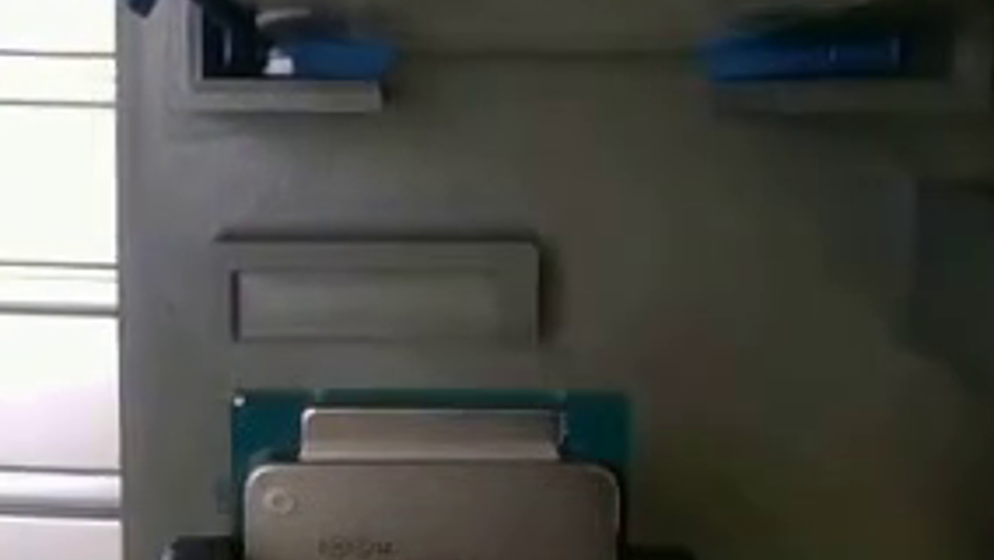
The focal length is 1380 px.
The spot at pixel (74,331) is 0.0 cm above the table.
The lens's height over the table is 25.4 cm.
